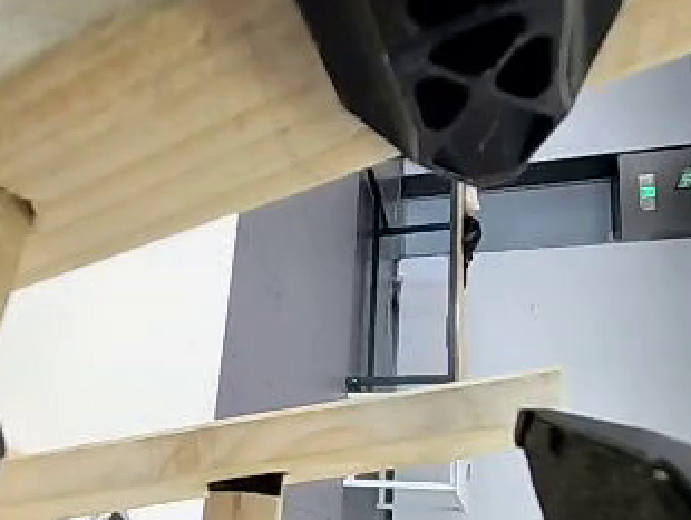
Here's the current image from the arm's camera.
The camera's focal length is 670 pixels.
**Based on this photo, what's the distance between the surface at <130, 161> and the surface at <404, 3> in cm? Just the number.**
4.9

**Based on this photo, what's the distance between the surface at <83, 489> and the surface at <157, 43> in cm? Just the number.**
17.7

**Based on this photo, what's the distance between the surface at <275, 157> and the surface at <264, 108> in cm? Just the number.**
1.1

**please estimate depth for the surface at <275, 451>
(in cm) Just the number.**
19.9

